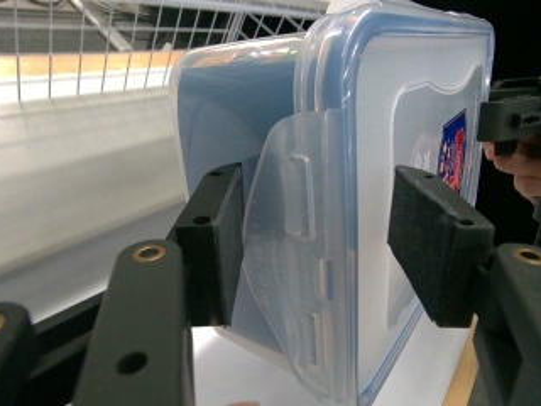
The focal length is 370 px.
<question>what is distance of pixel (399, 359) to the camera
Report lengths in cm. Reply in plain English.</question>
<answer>From where the picture was taken, pixel (399, 359) is about 34.6 centimetres away.</answer>
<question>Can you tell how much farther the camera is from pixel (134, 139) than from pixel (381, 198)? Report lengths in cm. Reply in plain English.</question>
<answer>In this image, pixel (134, 139) is behind pixel (381, 198) by roughly 25.3 centimetres.</answer>
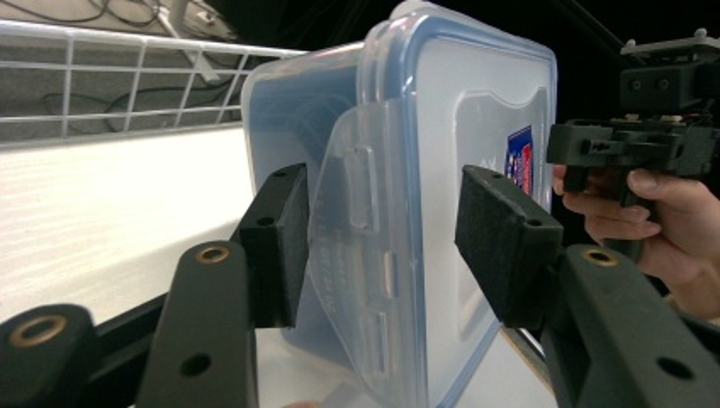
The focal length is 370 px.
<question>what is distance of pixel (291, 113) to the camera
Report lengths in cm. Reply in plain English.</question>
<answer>From where the picture was taken, pixel (291, 113) is about 13.4 centimetres away.</answer>
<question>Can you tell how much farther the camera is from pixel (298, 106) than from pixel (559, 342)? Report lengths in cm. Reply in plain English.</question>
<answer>In this image, pixel (298, 106) is behind pixel (559, 342) by roughly 5.6 centimetres.</answer>
